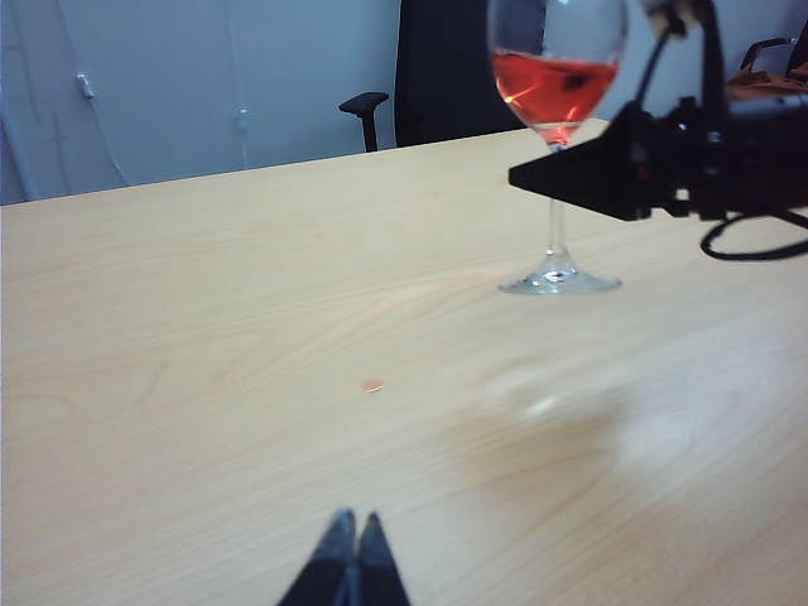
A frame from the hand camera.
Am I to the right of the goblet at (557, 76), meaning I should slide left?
no
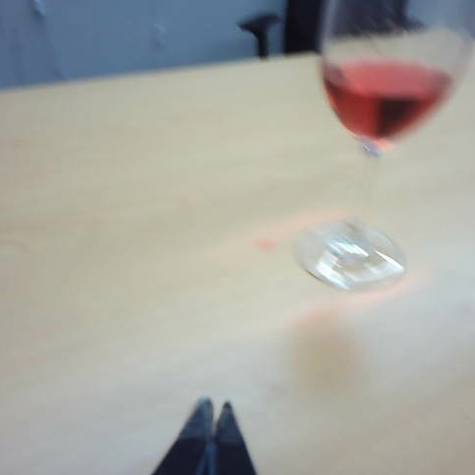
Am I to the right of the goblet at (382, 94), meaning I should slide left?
no
